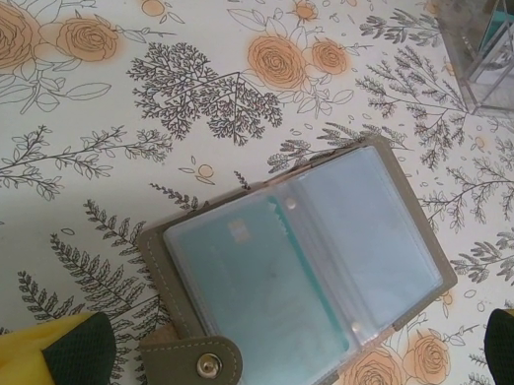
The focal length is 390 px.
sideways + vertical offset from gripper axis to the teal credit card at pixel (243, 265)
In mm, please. 24 millimetres to the left; 37 millimetres down.
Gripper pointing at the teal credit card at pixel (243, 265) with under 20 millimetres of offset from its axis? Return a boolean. False
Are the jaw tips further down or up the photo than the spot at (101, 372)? Up.
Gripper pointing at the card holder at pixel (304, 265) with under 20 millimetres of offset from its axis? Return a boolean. False
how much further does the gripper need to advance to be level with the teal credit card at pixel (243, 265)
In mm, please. 75 millimetres.
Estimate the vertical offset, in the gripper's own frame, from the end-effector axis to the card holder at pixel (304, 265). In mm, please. 46 millimetres down.
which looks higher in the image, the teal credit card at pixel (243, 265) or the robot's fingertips The teal credit card at pixel (243, 265).
